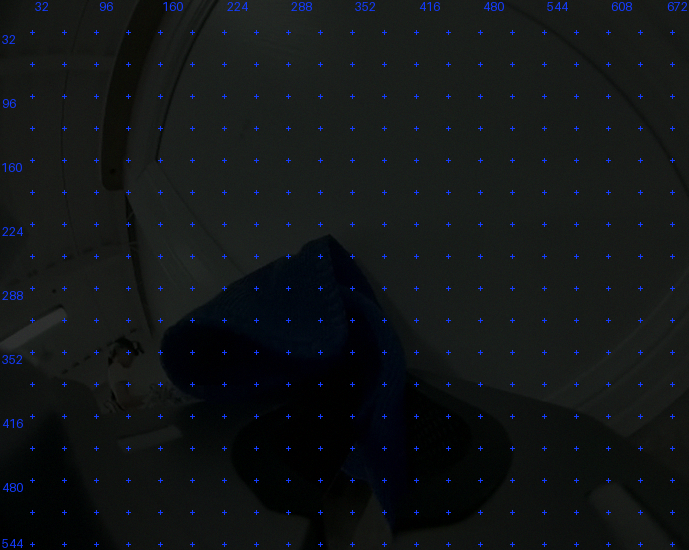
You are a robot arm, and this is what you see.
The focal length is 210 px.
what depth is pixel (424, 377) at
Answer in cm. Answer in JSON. {"result_cm": 8.4}
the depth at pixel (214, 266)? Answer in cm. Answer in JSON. {"result_cm": 14.1}
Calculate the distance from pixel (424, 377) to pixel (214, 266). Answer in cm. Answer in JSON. {"result_cm": 14.8}
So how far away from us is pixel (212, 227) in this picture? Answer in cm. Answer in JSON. {"result_cm": 13.0}
